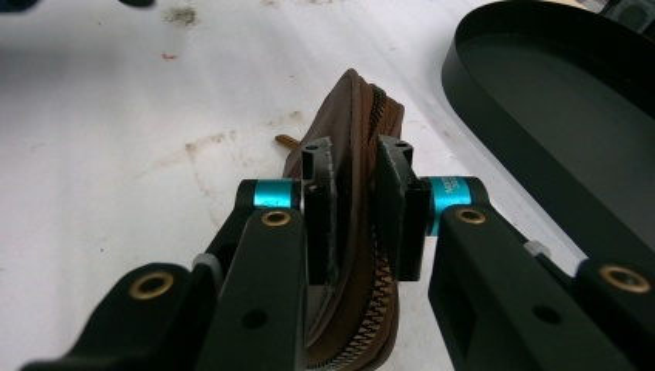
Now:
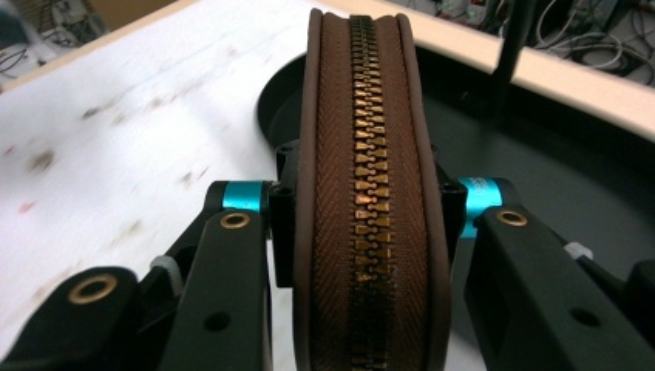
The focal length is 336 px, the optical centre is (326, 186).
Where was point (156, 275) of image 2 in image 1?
on the gripper
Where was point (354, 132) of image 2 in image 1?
moved
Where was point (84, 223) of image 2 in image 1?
[237, 92]
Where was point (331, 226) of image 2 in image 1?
moved
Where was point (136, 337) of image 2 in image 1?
on the gripper
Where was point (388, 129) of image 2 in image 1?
moved
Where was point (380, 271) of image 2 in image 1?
moved
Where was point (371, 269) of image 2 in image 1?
moved
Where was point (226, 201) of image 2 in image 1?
on the gripper
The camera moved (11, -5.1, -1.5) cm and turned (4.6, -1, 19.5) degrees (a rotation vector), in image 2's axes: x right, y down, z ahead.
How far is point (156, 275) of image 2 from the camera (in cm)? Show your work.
Match in image 1: it moves with the camera, so can't triangulate
Depth by eye ≈ 7.0 cm
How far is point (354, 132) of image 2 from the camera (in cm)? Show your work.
Match in image 1: it moved, so can't triangulate
Depth by eye ≈ 8.5 cm
